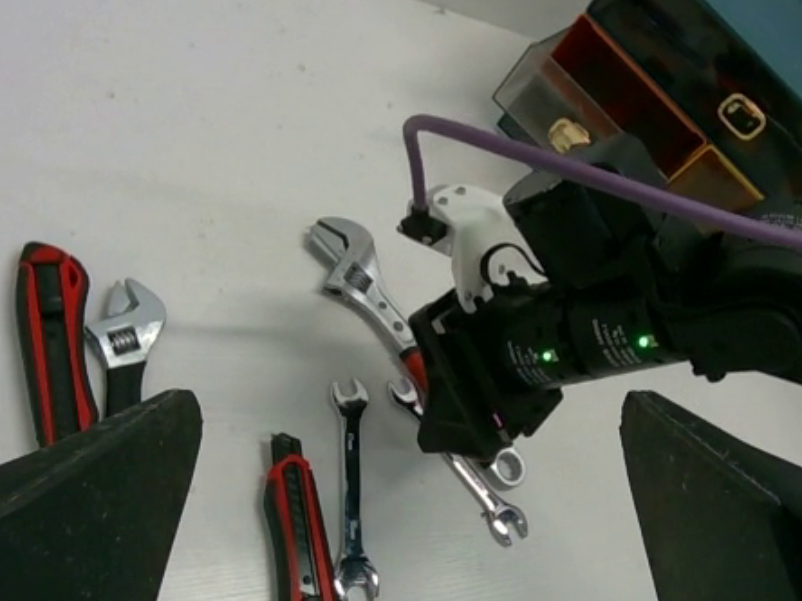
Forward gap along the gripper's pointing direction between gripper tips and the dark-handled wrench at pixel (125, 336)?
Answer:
187 millimetres
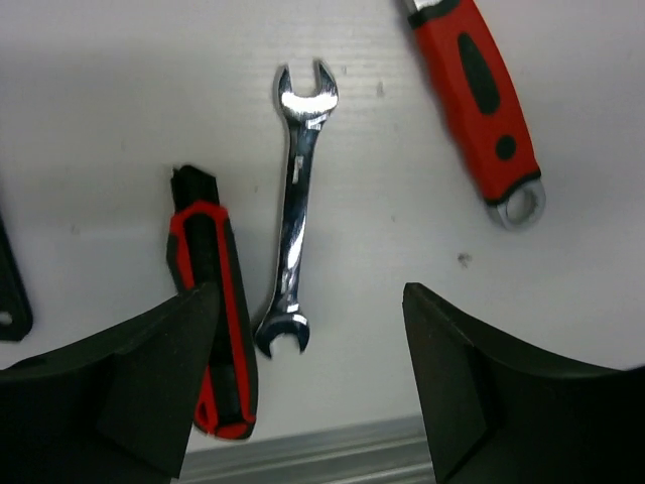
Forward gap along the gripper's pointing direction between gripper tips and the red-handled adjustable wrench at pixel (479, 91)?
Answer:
91 millimetres
